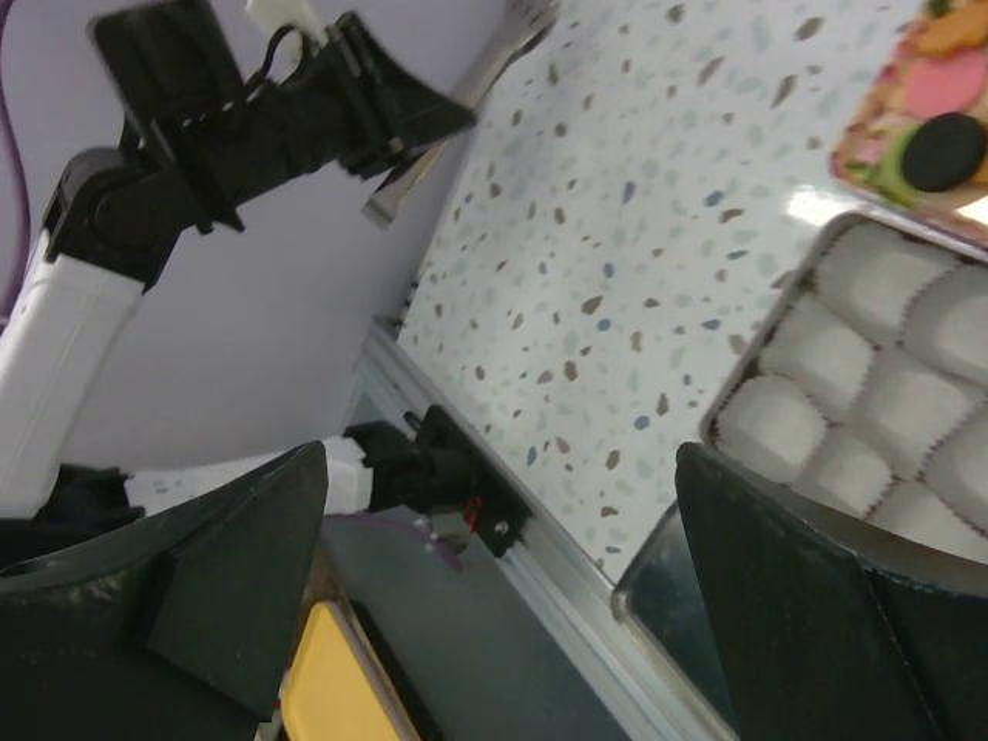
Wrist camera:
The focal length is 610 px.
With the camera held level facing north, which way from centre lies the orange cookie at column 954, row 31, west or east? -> east
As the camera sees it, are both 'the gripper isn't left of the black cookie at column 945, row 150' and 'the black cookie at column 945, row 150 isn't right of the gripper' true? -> no
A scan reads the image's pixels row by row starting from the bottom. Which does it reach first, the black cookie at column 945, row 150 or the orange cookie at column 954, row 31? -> the black cookie
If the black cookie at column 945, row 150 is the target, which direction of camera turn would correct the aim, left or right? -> right
